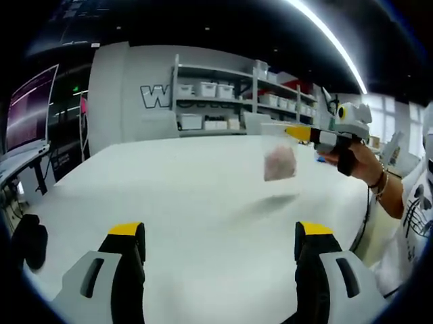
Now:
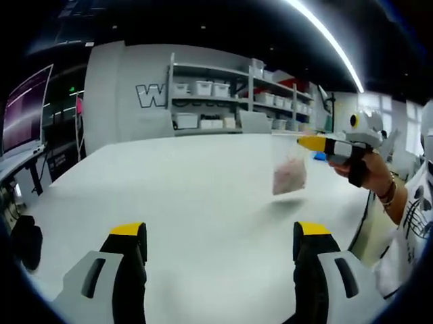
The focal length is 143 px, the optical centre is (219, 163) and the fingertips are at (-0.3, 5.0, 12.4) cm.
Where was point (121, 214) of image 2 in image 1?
[124, 214]
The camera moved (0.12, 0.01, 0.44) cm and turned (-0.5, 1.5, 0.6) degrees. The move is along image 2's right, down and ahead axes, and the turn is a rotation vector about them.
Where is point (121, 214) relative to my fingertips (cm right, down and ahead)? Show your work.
Match in image 1: (124, 214)
Lens distortion: too large to triangulate
Depth: about 20.3 cm
Right of the camera: about -17.8 cm
Down from the camera: about 9.4 cm
Offset = (right, down, depth) - fingertips = (-17.8, 9.4, 20.3) - (-0.3, 5.0, 12.4) = (-17.5, 4.4, 7.9) cm
Between the fingers? no
